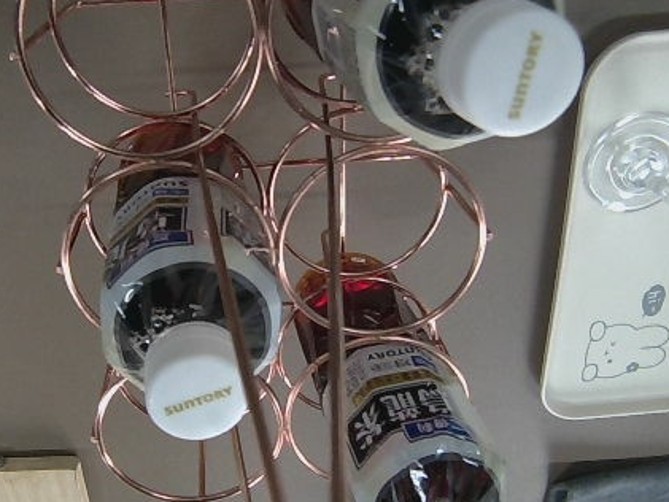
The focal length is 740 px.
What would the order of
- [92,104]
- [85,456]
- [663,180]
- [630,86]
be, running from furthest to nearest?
[85,456]
[663,180]
[630,86]
[92,104]

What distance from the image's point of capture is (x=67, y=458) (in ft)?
1.916

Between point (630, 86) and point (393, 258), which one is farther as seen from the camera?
point (393, 258)

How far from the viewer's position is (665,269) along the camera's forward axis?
0.552 metres

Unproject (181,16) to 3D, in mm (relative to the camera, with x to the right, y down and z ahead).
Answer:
(-88, -134, 424)

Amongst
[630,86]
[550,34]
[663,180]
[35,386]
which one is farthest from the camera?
[35,386]

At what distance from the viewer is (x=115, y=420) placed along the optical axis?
0.574 meters

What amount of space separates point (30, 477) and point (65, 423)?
56 mm

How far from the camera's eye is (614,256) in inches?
21.29

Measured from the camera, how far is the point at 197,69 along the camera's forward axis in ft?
1.443

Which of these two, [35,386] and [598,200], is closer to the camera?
[598,200]

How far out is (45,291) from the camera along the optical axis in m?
0.506

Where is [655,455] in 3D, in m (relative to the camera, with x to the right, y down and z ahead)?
(0.276, 0.176, 0.656)

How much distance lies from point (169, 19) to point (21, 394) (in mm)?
312

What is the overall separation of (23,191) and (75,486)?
0.262 m

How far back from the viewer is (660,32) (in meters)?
0.455

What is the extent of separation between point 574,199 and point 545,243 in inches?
1.49

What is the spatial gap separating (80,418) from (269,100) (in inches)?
11.81

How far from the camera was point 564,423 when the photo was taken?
0.625 meters

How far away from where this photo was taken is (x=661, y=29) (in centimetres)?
46.0

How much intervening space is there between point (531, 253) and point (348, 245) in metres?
0.130

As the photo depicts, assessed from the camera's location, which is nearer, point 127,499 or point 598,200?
point 598,200

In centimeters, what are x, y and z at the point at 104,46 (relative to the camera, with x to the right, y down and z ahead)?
(-13.4, -11.9, 42.6)
